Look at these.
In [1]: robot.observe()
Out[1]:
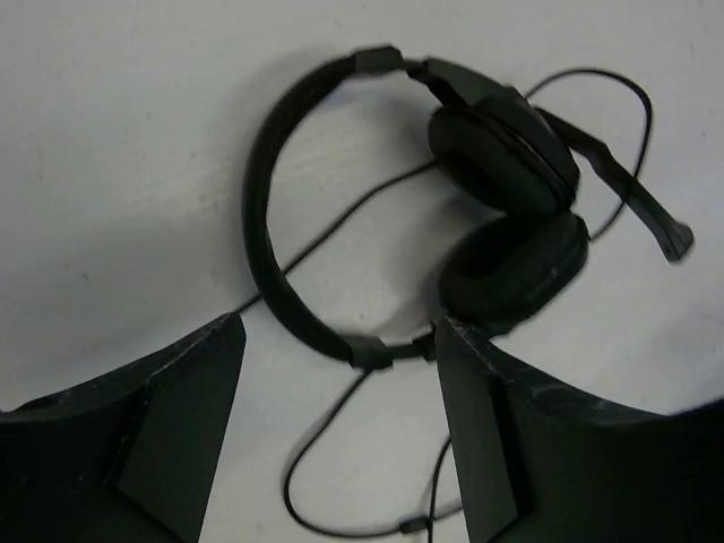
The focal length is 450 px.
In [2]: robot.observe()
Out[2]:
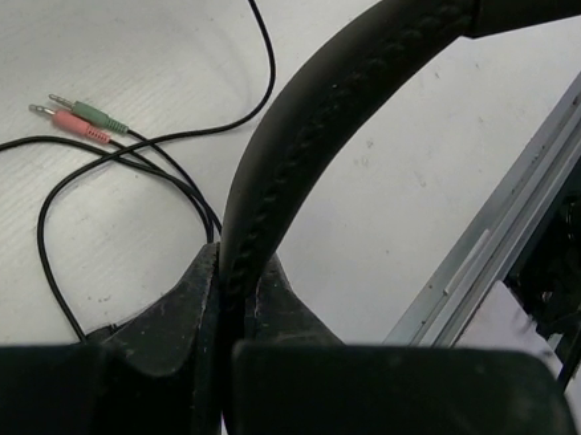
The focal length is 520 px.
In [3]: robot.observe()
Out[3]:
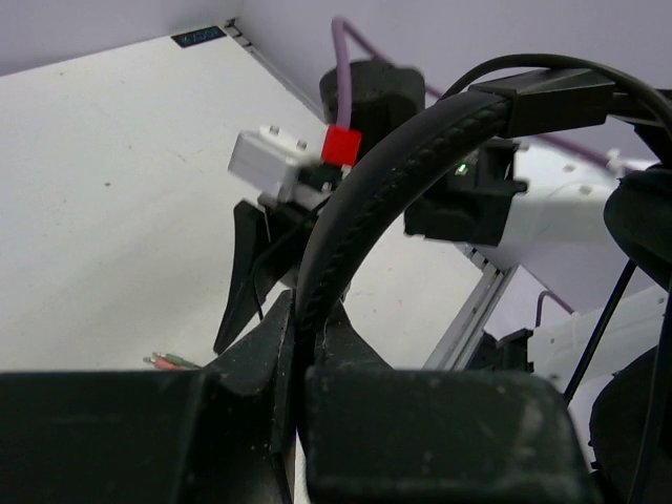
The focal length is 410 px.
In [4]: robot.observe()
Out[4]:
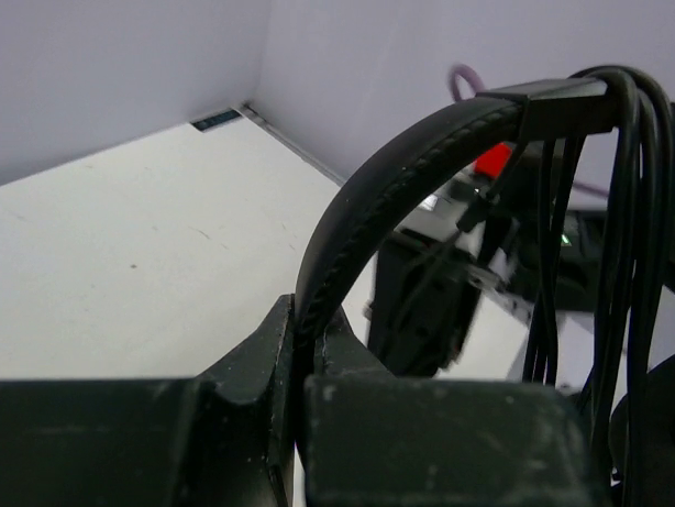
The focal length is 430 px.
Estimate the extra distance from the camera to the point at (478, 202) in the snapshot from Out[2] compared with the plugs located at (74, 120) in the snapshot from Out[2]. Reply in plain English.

The point at (478, 202) in the snapshot from Out[2] sits 15.0 centimeters further back.

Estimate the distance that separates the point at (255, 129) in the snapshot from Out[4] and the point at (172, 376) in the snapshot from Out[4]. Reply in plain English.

Roughly 53.7 centimeters in a straight line.

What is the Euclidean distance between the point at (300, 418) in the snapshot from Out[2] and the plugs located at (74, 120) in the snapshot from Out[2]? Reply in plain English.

Roughly 29.5 centimeters in a straight line.

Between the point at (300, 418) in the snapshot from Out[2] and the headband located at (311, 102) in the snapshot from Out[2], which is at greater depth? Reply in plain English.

The headband located at (311, 102) in the snapshot from Out[2] lies farther out.

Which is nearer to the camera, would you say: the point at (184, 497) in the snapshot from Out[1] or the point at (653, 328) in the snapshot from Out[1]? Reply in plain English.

Pretty sure it's the point at (184, 497) in the snapshot from Out[1].

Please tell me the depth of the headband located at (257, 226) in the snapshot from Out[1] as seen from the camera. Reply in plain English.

23.0 centimeters or so.

